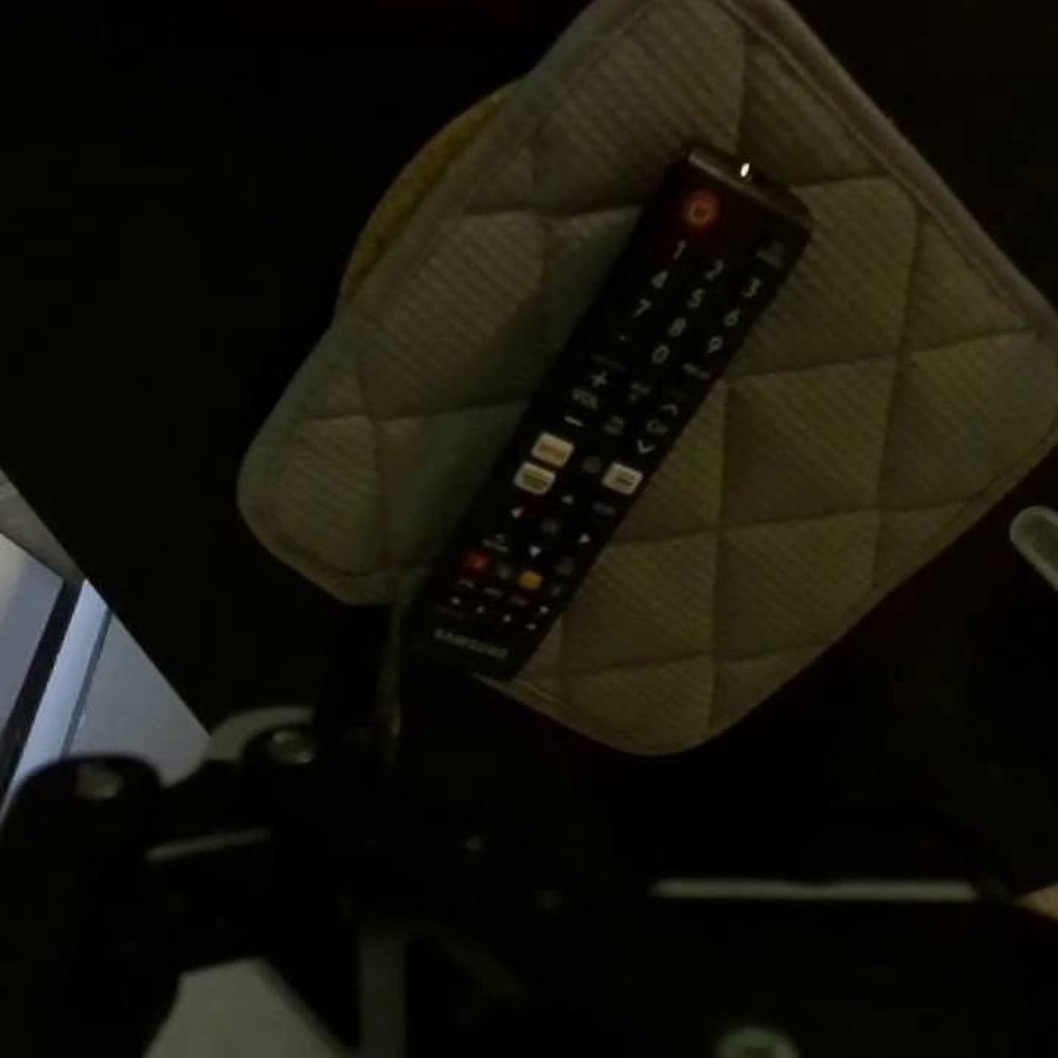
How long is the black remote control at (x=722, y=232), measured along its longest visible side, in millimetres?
162 mm
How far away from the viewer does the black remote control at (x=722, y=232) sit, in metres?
0.270 m
